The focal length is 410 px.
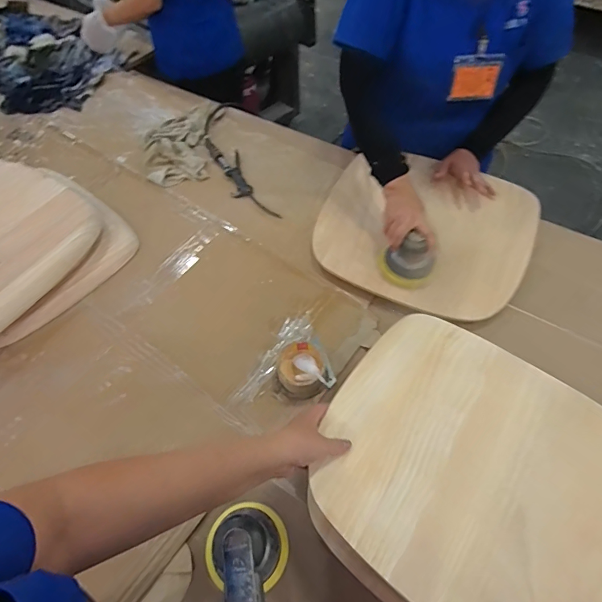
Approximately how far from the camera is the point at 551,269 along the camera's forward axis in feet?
2.825

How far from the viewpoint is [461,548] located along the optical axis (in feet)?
1.608

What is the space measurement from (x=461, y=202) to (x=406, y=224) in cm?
24.6

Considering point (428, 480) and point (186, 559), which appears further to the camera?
point (186, 559)

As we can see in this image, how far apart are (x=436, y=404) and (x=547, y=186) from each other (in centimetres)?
170.1

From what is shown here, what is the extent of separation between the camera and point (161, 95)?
1.269m

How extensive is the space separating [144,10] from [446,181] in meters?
1.030

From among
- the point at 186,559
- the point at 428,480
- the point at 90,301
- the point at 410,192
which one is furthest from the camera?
the point at 90,301

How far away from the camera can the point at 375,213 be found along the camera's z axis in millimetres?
907

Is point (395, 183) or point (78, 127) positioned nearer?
point (395, 183)

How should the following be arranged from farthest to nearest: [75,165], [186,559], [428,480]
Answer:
[75,165] > [186,559] > [428,480]

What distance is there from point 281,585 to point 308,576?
0.133 ft

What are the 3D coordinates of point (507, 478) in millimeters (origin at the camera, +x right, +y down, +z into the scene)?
(277, 238, 554)

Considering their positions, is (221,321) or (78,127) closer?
(221,321)

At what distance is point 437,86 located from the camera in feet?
2.756

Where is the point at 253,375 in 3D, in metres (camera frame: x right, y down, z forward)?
(-0.085, 0.134, 0.743)

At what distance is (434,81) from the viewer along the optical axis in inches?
32.85

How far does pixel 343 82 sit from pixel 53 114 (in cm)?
93.5

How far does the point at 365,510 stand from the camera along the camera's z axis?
507mm

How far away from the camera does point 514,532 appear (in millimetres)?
510

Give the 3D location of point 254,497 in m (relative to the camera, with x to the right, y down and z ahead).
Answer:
(-0.072, 0.305, 0.643)

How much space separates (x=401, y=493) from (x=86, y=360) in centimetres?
61.1

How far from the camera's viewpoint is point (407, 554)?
1.571 feet
